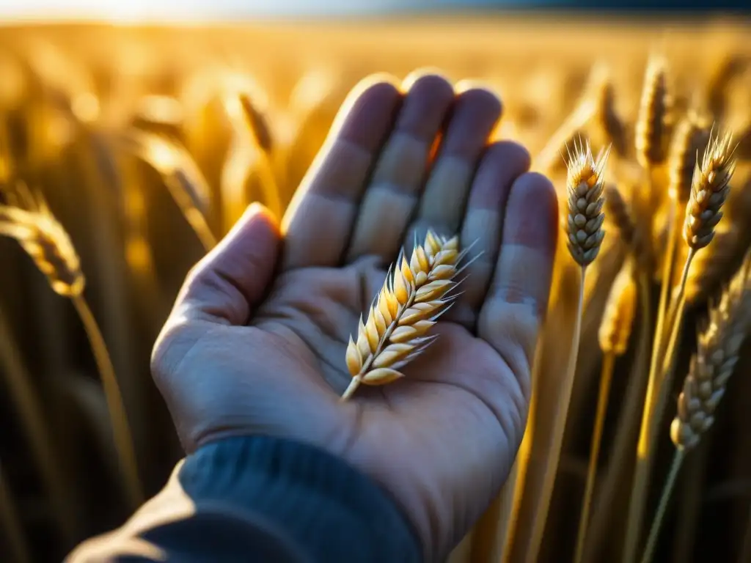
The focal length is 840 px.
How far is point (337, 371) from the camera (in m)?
0.348
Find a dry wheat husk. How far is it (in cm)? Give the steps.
Location: (404, 313)
Opposite edges: (347, 397), (455, 237)
Size in the image = √((455 - 347)² + (397 - 237)²) = 193 px
Real size ≈ 7.2 cm
Distance = focal length · real size / size in the image = 840 · 7.2 / 193 = 31.3 cm
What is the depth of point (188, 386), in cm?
30.2
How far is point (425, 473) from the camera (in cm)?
29.2
